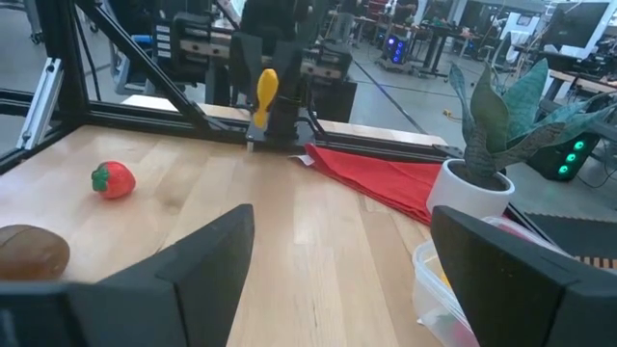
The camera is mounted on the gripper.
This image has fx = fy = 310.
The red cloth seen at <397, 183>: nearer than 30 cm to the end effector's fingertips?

No

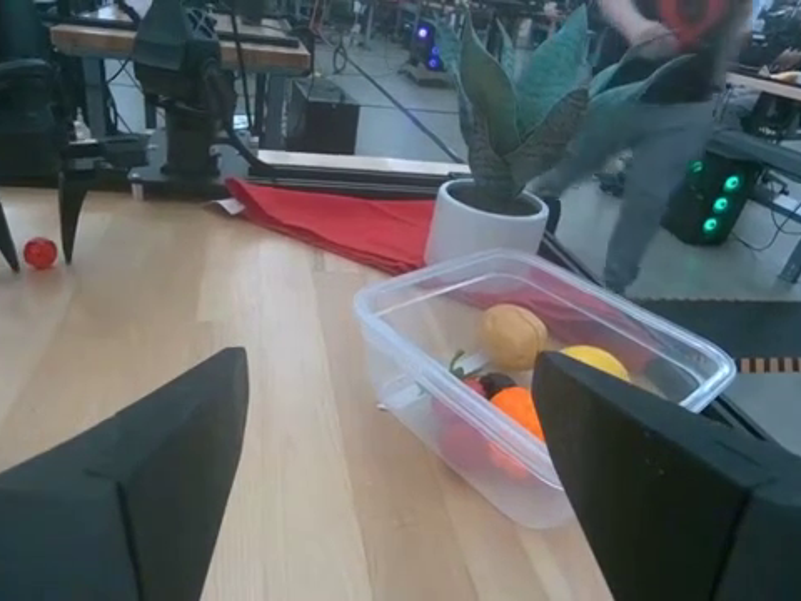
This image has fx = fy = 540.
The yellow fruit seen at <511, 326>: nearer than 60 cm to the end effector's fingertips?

Yes

